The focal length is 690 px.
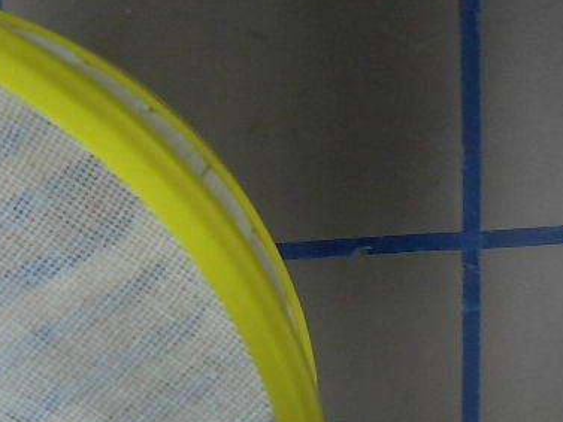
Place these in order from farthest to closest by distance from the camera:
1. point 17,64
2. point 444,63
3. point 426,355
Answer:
point 426,355 > point 444,63 > point 17,64

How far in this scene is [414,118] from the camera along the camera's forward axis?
1.181ft

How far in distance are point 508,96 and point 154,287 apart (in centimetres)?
26.8

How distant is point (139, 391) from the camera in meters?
0.151

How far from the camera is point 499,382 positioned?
0.393 metres

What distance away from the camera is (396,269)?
37.7 cm

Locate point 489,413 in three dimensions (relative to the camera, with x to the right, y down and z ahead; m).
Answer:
(0.118, 0.115, 0.397)

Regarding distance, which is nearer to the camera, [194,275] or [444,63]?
[194,275]

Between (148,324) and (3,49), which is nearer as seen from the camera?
(3,49)

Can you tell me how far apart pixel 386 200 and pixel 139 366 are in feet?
0.782

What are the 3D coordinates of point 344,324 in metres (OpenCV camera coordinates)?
(0.034, 0.062, 0.382)

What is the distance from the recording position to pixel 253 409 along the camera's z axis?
149 millimetres

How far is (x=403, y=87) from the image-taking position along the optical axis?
35.7 centimetres

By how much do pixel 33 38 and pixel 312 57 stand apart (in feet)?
0.812

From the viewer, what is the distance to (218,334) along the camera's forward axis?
0.146 meters

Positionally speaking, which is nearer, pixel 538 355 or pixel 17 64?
pixel 17 64

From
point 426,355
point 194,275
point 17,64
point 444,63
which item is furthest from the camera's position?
point 426,355

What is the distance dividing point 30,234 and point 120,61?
0.222 m

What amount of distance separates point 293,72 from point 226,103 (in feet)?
0.123

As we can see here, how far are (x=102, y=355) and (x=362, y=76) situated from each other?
0.242 meters

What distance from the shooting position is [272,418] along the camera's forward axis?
5.82 inches

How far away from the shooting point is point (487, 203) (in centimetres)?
37.1

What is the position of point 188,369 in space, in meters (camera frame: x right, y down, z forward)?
(-0.020, 0.034, 0.149)
